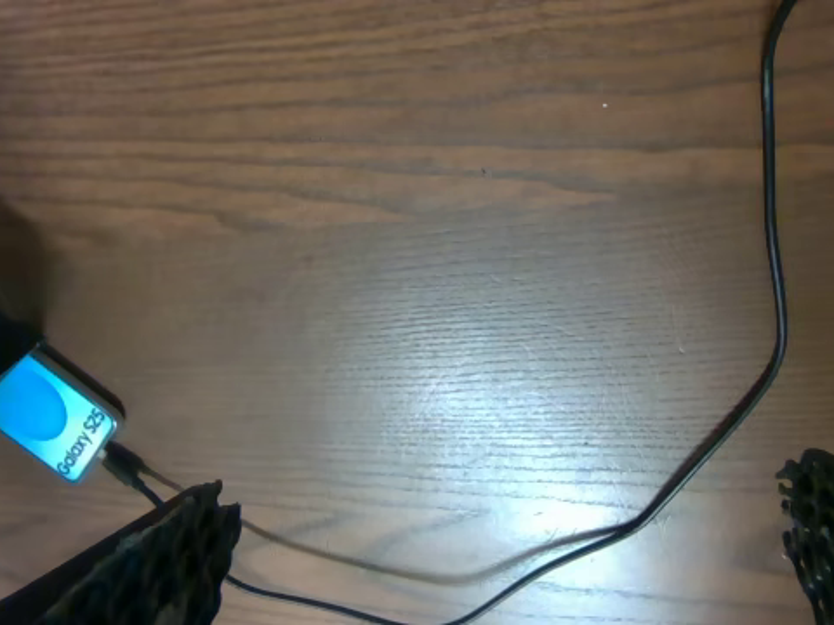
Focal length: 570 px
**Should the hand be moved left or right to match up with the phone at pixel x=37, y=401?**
left

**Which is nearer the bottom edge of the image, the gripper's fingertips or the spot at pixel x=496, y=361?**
the gripper's fingertips

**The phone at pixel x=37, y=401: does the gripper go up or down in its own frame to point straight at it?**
down

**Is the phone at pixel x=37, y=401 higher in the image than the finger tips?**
yes

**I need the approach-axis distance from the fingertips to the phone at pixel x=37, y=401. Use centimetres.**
roughly 21.4 cm

